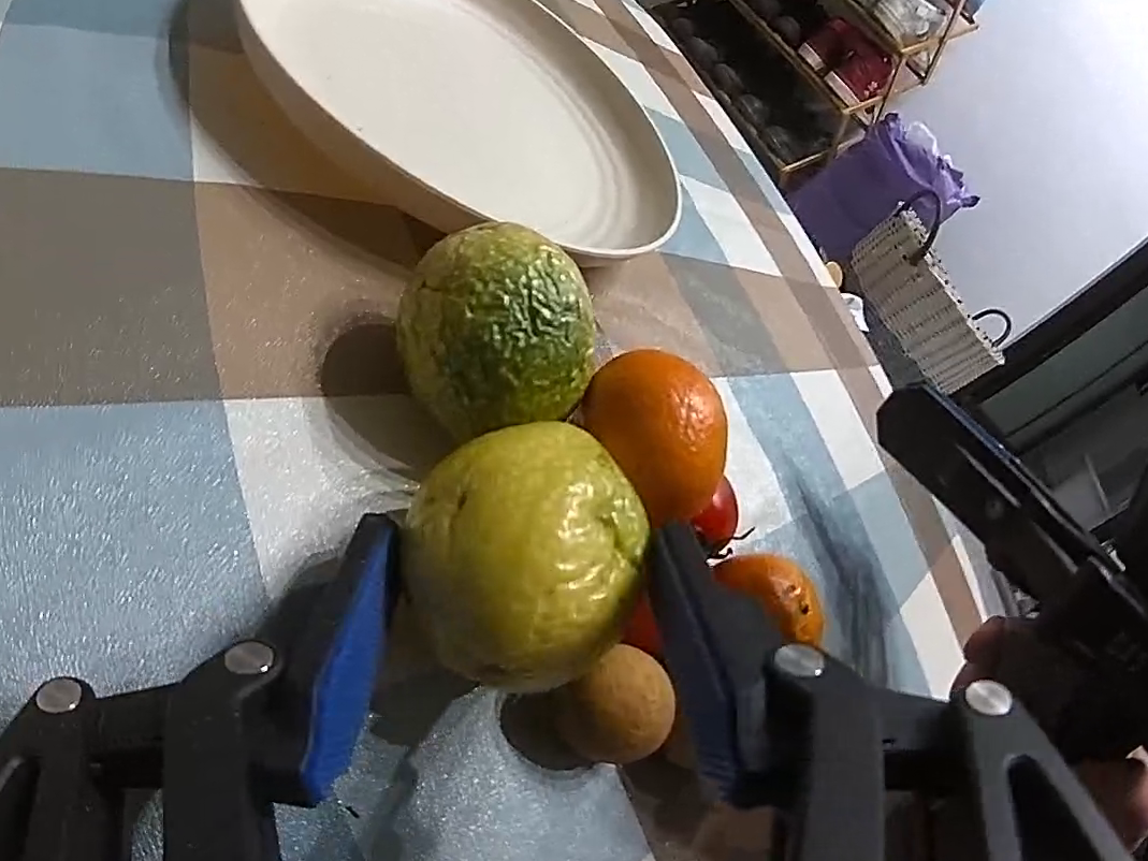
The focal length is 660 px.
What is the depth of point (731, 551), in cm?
19.9
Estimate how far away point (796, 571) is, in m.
0.163
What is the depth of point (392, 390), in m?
0.155
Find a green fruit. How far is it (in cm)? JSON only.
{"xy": [526, 531], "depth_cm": 10.1}
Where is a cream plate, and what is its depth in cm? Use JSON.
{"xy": [431, 76], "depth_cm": 23.9}
